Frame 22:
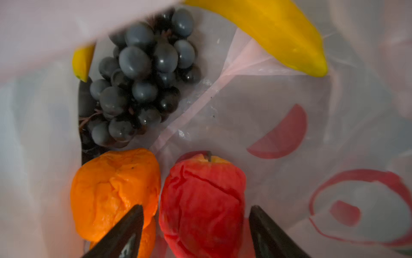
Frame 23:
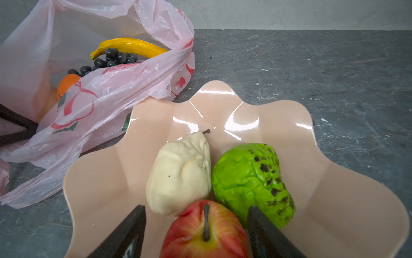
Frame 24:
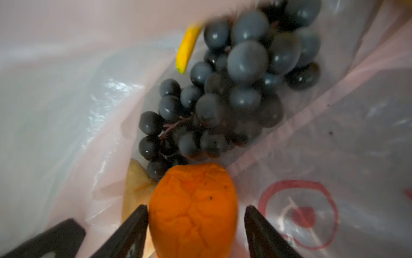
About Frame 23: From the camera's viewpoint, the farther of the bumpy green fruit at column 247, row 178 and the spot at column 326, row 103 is the spot at column 326, row 103.
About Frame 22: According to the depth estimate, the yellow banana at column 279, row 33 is 0.103 m from the camera.
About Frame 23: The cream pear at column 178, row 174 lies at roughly 0.124 m from the camera.
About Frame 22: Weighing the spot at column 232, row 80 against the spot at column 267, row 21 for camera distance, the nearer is the spot at column 267, row 21.
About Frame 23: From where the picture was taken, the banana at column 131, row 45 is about 0.292 m away.
